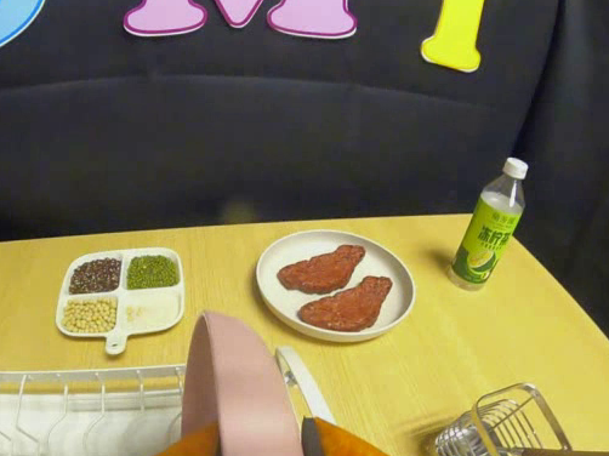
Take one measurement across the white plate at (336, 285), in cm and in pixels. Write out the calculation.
Physical size ~ 19.9 cm
Opposite edges: (257, 286), (414, 286)
Size in the image = 414 - 257 = 157 px
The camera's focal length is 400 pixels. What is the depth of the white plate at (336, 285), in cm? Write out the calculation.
Distance = focal length * physical size / size in the image = 400 * 19.9 / 157 = 50.7 cm
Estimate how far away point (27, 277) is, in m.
0.45
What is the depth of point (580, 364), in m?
0.40
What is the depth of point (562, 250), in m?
0.80
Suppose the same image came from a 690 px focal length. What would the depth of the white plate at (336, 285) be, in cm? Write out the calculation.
Distance = focal length * physical size / size in the image = 690 * 19.9 / 157 = 87.5 cm
